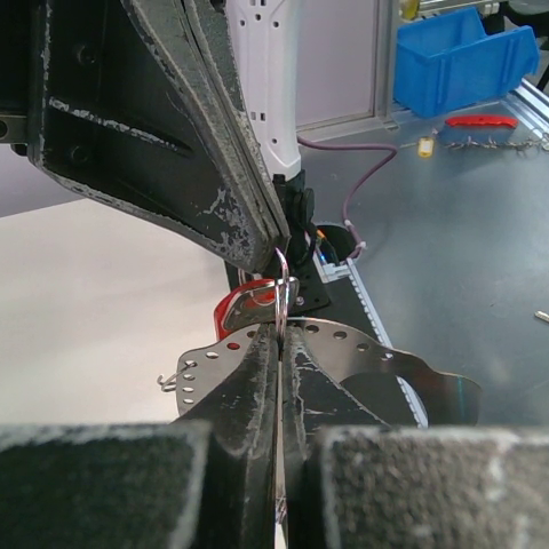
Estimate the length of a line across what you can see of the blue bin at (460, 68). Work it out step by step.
Physical size: about 23.5 cm
Edge pixels: (396, 77), (534, 38)
Size in pixels = sqrt((534 - 396)^2 + (77 - 38)^2) = 143 px
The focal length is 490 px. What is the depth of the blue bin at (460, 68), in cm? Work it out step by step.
Depth = focal length * physical size / size in pixels = 490 * 23.5 / 143 = 80.5 cm
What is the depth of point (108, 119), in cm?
14.0
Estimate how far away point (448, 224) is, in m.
0.676
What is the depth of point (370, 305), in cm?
59.3
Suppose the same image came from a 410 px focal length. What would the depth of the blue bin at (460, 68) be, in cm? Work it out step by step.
Depth = focal length * physical size / size in pixels = 410 * 23.5 / 143 = 67.4 cm
